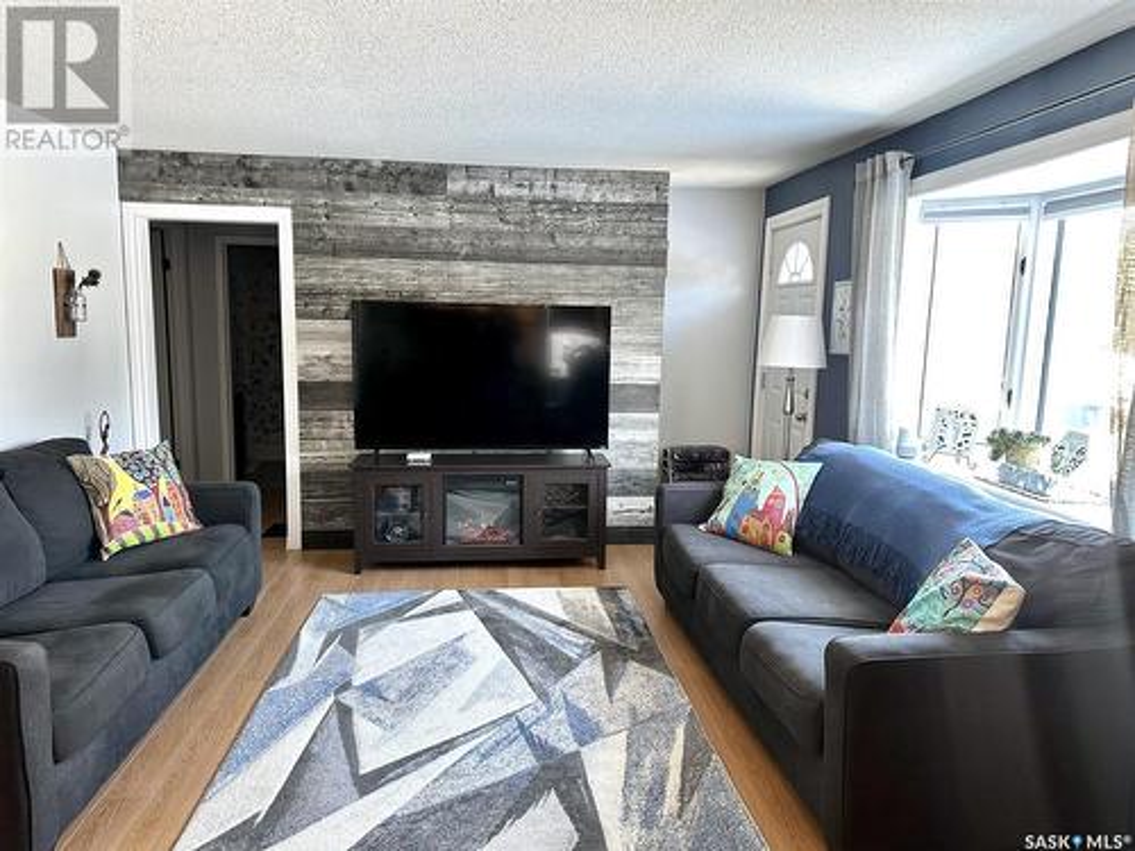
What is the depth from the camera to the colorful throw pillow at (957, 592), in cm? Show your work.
Opposite edges: (888, 630), (1024, 590)
True span across the line of sight ≈ 41.0 cm
Apparent span = √((1024 - 888)² + (630 - 590)²) = 142 px
Focal length ≈ 750 px
Distance = focal length × true span / apparent span = 750 × 41.0 / 142 = 216.5 cm
